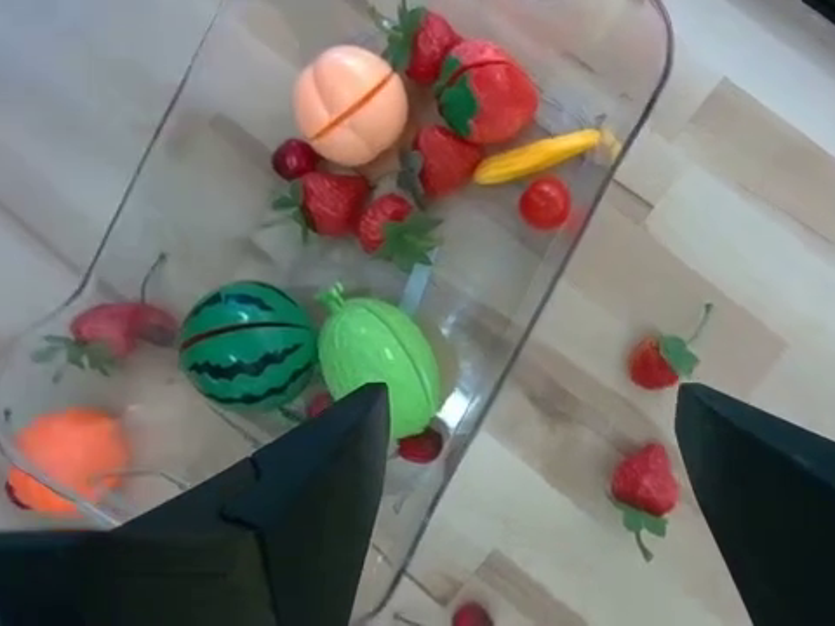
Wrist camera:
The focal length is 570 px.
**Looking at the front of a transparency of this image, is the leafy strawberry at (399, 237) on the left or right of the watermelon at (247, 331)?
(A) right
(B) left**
(A) right

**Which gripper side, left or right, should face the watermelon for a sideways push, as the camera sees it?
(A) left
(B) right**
(A) left

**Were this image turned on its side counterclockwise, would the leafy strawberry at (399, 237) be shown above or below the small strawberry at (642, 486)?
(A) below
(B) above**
(A) below

